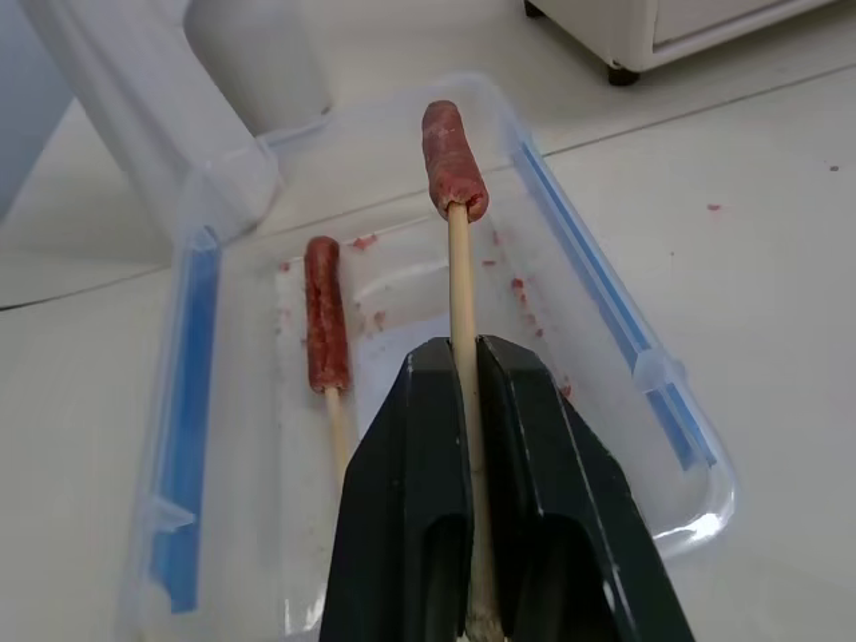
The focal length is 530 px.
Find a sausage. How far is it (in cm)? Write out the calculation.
Location: (455, 161)
Edge pixels: (427, 171), (472, 155)
Apparent span = √((472 − 427)² + (171 − 155)²) = 48 px
Real span ≈ 1.3 cm
Distance = focal length × real span / apparent span = 530 × 1.3 / 48 = 14.4 cm
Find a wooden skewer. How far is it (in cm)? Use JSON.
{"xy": [463, 288], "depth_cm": 10.4}
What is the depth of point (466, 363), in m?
0.09
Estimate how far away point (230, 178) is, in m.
0.27
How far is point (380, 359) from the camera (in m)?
0.22
